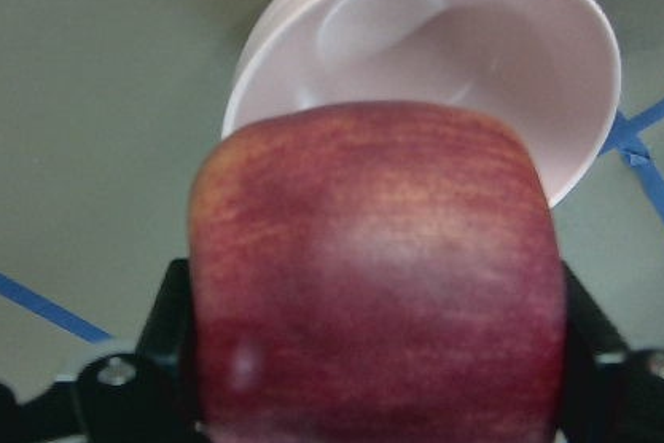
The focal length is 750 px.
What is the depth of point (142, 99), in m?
0.264
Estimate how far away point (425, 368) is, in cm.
10.9
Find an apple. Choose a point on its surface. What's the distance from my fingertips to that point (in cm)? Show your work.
Where the fingertips would meet: at (365, 294), depth ≈ 15.9 cm
Apple: at (374, 263), depth ≈ 11.1 cm
Forward = object depth - fingertip depth = 11.1 - 15.9 = -4.8 cm
Right of the fingertips ≈ -0.2 cm
Down from the fingertips ≈ -1.6 cm
Total distance = √(forward² + right² + down²) = √((-4.8)² + (-0.2)² + (-1.6)²) = 5.1 cm
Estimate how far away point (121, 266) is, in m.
0.313
